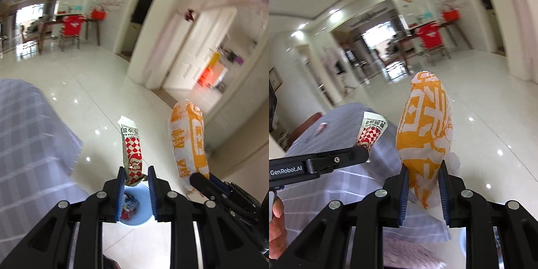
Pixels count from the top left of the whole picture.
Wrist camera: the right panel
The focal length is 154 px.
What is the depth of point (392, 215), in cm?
6.8
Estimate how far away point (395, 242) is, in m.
0.302
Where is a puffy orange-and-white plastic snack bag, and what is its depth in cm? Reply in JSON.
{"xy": [426, 137], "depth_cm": 12.0}
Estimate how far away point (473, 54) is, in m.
2.479
